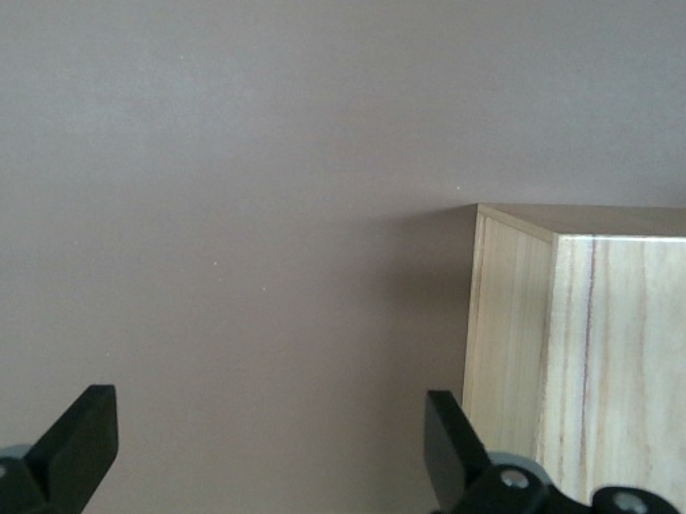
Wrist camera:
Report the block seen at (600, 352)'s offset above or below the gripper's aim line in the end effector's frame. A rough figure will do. You'd move 6 cm down.
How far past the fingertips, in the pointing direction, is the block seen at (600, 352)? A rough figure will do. I'd say 25 cm.
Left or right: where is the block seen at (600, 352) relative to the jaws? I'd say right.
